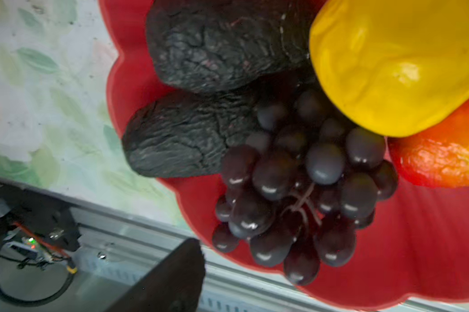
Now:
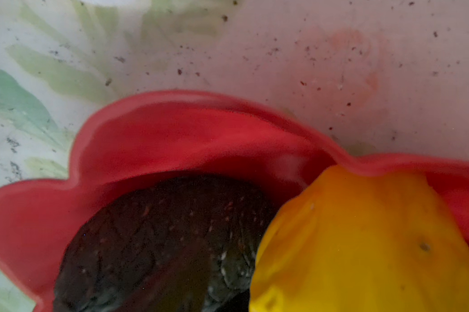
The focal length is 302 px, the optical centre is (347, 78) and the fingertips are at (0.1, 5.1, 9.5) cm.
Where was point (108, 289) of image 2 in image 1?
[197, 3]
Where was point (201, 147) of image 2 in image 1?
out of view
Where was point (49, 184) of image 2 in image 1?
out of view
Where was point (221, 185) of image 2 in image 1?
out of view
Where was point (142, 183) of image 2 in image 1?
out of view
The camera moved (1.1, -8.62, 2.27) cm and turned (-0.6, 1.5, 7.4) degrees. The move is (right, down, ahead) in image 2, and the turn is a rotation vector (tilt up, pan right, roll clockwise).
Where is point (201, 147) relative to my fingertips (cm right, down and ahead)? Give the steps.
In image 1: out of view, so can't triangulate
Depth by eye ≈ 12.1 cm
Right of the camera ≈ -5.8 cm
Down from the camera ≈ 2.6 cm
Offset = (right, down, depth) - fingertips = (-5.8, 2.6, 12.1) - (0.1, 5.1, 9.5) = (-5.9, -2.5, 2.6) cm
Between the fingers? no
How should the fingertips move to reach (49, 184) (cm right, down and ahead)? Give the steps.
In image 1: out of view, so can't triangulate
Depth by eye ≈ 9.6 cm
Right of the camera ≈ -9.5 cm
Down from the camera ≈ 3.1 cm
Offset = (right, down, depth) - fingertips = (-9.5, 3.1, 9.6) - (0.1, 5.1, 9.5) = (-9.6, -2.0, 0.1) cm
Between the fingers? no
